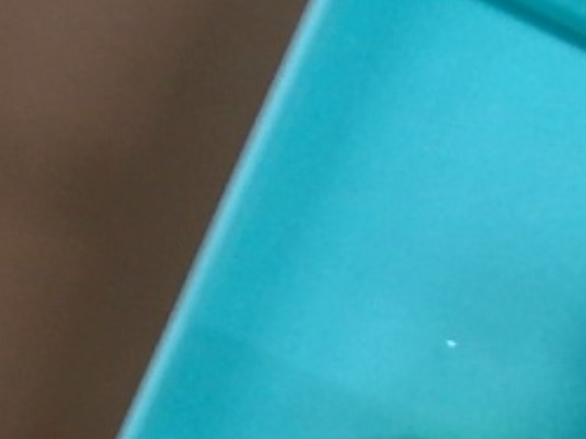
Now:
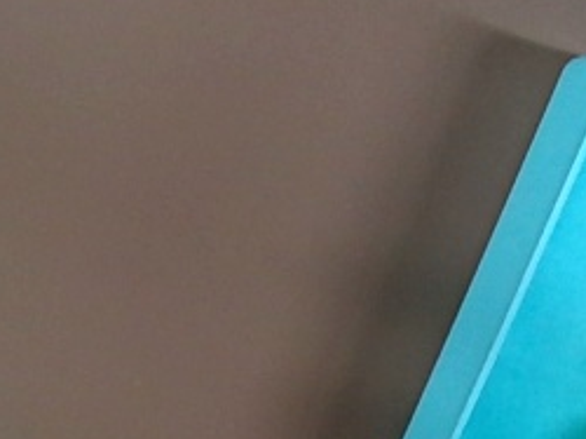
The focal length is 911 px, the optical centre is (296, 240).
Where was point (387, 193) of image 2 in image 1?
[87, 102]
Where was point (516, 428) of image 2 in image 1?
out of view
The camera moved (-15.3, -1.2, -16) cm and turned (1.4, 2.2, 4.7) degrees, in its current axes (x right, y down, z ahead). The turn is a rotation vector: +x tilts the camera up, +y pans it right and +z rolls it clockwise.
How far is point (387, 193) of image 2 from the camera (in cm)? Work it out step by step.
Same point in image 1: (87, 102)
Lens distortion: small
Corrected for the turn = (87, 102) rotated by (-1.4, -2.2, -4.7) degrees = (41, 143)
Shift in x = 41 - 387 = -346 px
Pixels from centre = 41 - 296 = -255 px
Depth = (focal length · move right - pixels from centre · move ahead) / shift = (911 · (-15.3) - (-255) · (-16)) / (-346) = (-13938.3 - 4080) / (-346) = -18018.3 / (-346) = 52.1 cm
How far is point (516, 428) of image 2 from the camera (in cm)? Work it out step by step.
Same point in image 1: out of view, so can't triangulate
Depth by eye ≈ 56.7 cm
